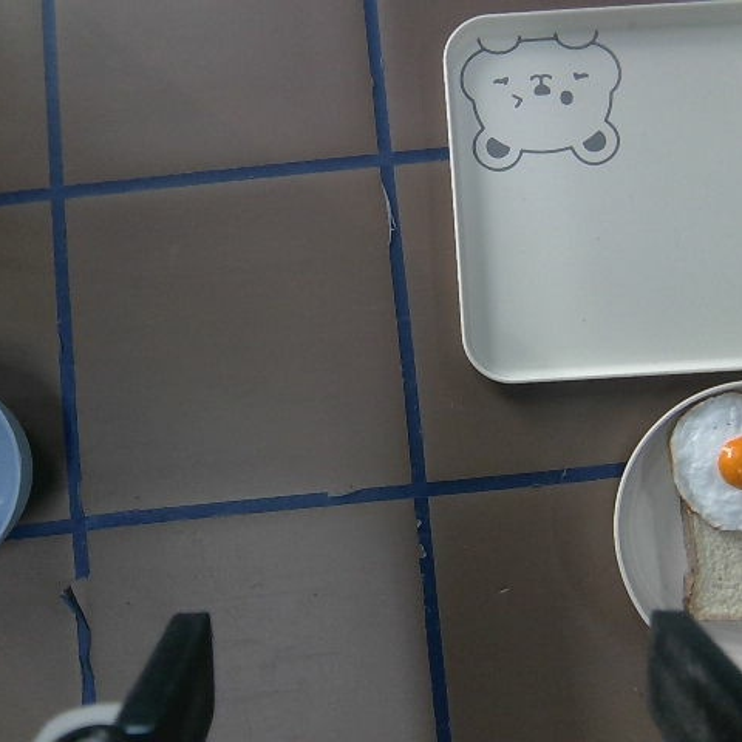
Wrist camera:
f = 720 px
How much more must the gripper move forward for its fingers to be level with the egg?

11.7 inches

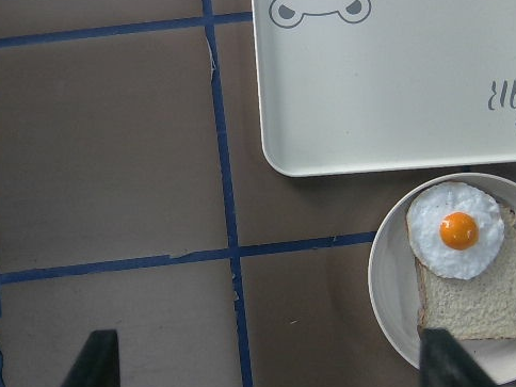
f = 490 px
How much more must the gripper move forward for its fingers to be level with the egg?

11.6 inches

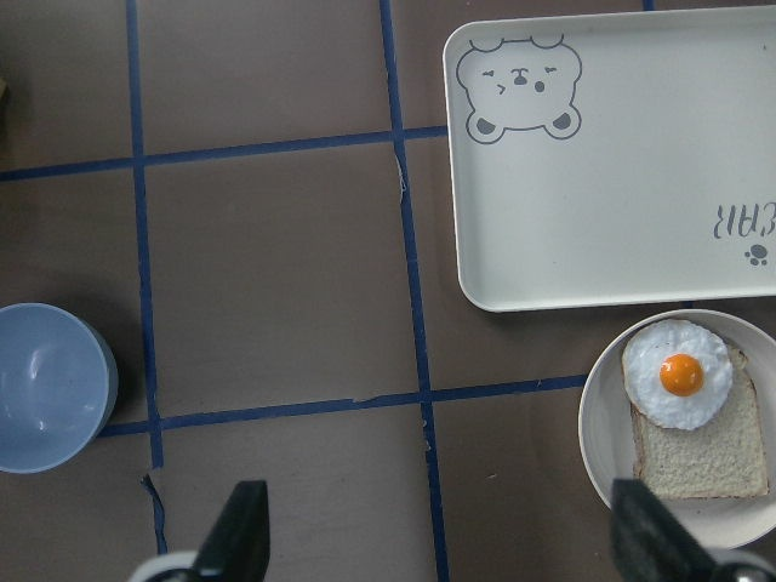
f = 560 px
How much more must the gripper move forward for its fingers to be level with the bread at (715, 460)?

11.7 inches

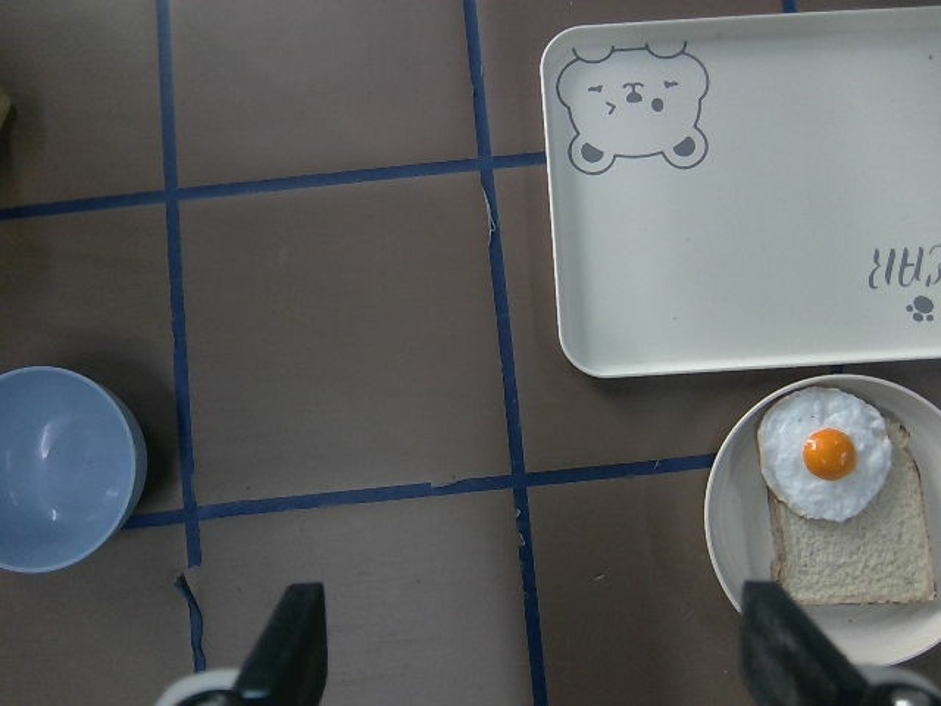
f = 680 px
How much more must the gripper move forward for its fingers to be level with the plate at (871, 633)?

11.6 inches

